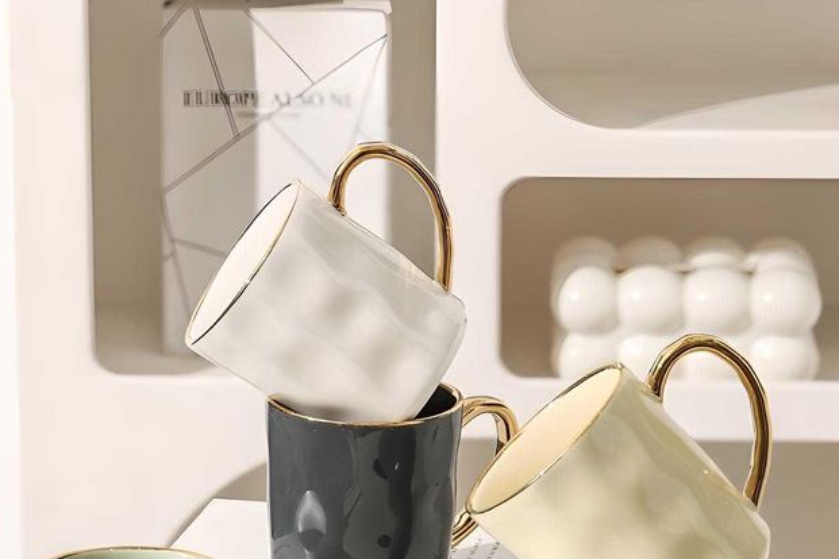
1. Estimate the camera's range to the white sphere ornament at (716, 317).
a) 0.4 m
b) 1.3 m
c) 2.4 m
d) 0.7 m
b
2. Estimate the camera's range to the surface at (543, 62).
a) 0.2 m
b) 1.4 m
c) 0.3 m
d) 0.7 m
b
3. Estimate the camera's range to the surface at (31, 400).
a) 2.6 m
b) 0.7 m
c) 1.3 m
c
